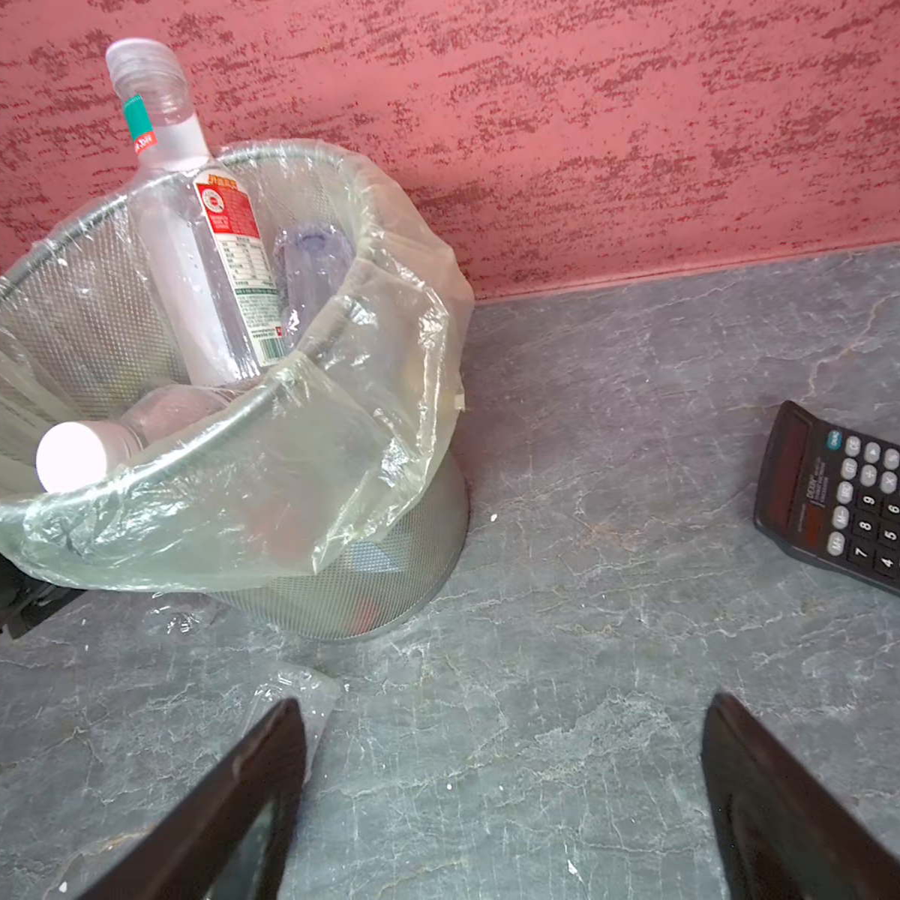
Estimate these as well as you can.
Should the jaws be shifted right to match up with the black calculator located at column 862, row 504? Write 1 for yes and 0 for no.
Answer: 1
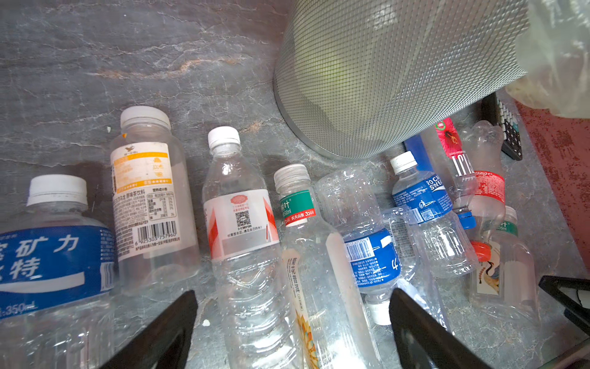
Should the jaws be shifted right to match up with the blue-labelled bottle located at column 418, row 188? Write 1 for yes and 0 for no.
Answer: 1
